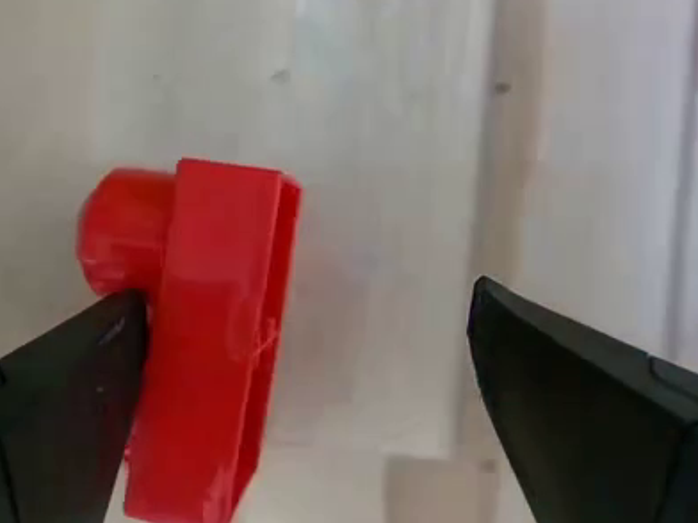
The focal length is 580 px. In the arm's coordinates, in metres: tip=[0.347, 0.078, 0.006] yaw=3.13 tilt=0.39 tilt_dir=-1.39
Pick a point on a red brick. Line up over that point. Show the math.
Red brick: at (196, 369)
Spot straight below the gripper: (318, 300)
Gap right in the picture ≈ -0.021 m
Gap up in the picture ≈ -0.007 m
Picture right, in the arm's axes = (cos(yaw), sin(yaw)) = (cos(3.13), sin(3.13)) = (-1.000, 0.012)
Picture up, in the arm's axes = (-sin(yaw), cos(yaw)) = (-0.012, -1.000)
Move = gap right × picture right + gap up × picture up = -0.021 × (-1.000, 0.012) + (-0.007) × (-0.012, -1.000) = (0.021, 0.007) m
New position = tip + move = (0.347, 0.078) + (0.021, 0.007) = (0.368, 0.085) m
Distance to move = √(0.021² + 0.007²) = 0.022 m
Already lined up (within 0.02 m)? 0.022 ≥ 0.02, so no
